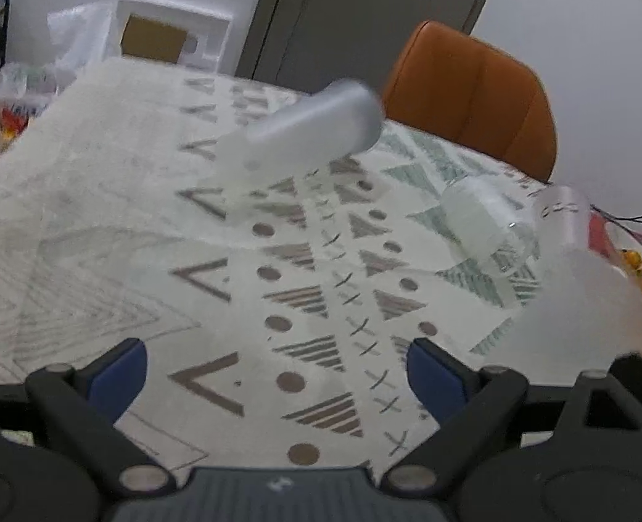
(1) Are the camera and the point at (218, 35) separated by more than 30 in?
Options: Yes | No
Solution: Yes
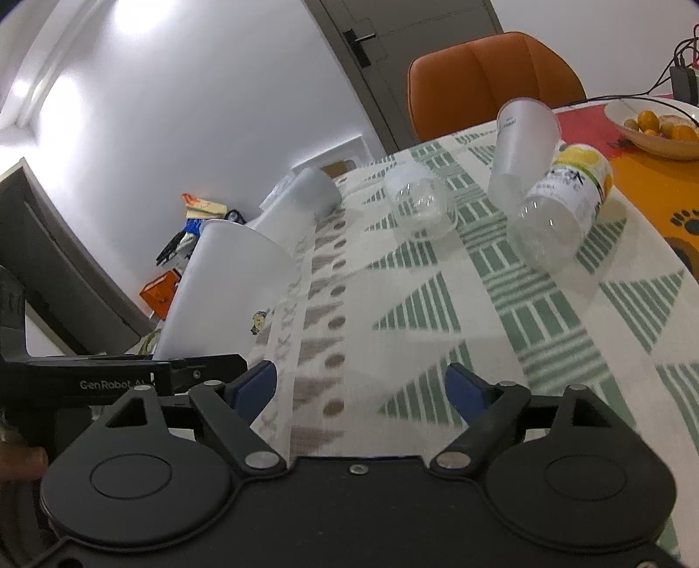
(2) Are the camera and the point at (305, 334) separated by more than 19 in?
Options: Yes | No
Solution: No
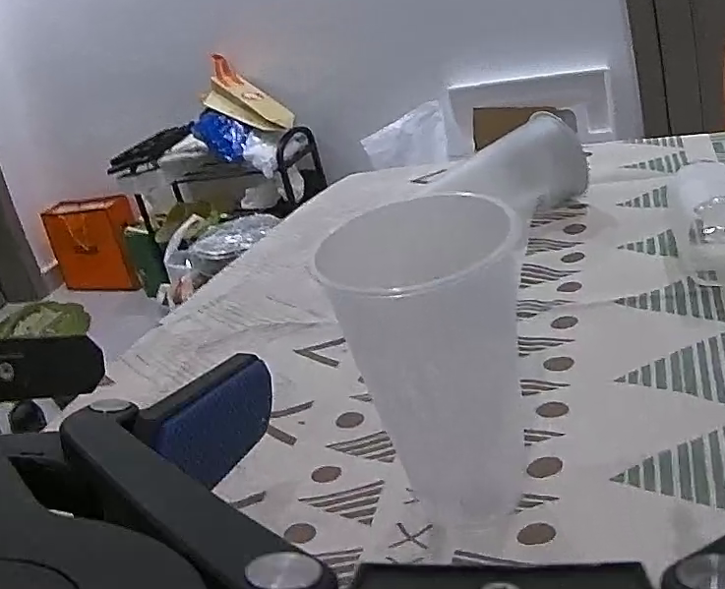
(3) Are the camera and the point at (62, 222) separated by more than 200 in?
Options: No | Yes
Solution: No
